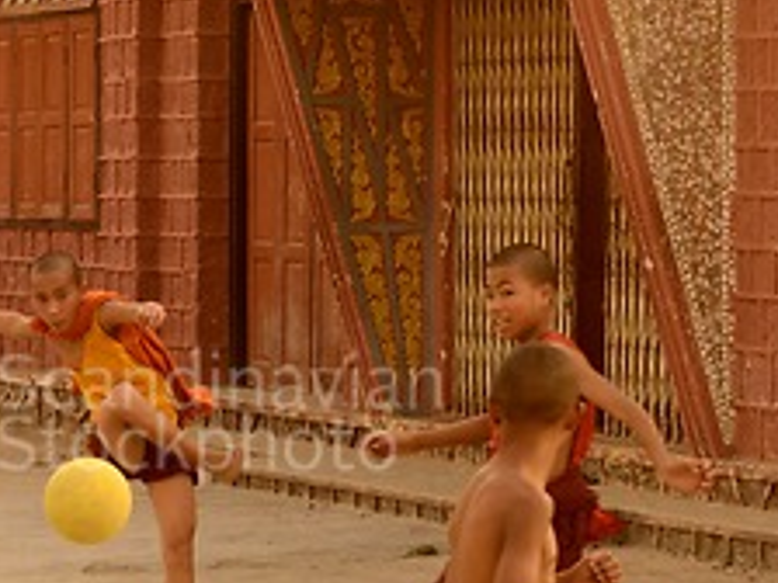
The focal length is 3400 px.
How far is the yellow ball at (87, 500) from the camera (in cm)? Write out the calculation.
Edge pixels: (42, 500), (133, 500)
True size ≈ 27.0 cm
Size in pixels = 133 − 42 = 91 px
Depth = focal length × true size ÷ size in pixels = 3400 × 27.0 ÷ 91 = 1008.8 cm
